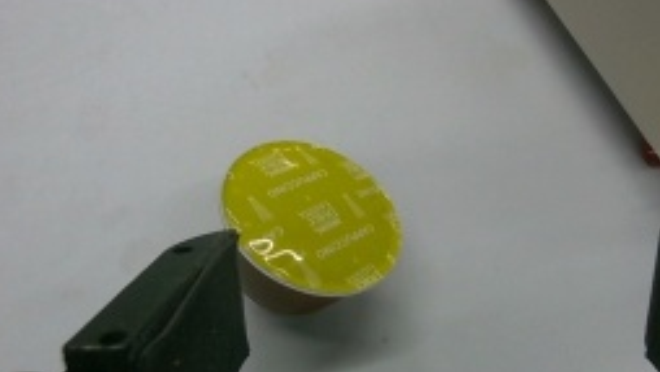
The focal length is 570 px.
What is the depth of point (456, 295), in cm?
18.6
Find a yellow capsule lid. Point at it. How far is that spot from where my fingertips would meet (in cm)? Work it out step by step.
Where the fingertips would meet: at (451, 258), depth ~ 11.4 cm
Yellow capsule lid: at (307, 209), depth ~ 15.5 cm
Ahead = object depth - fingertip depth = 15.5 - 11.4 = 4.1 cm
Right of the fingertips ~ -3.6 cm
Down from the fingertips ~ -1.1 cm
Distance = sqrt(ahead**2 + right**2 + down**2) = sqrt(4.1**2 + (-3.6)**2 + (-1.1)**2) = 5.6 cm
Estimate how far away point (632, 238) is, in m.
0.202
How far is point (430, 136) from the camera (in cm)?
22.3
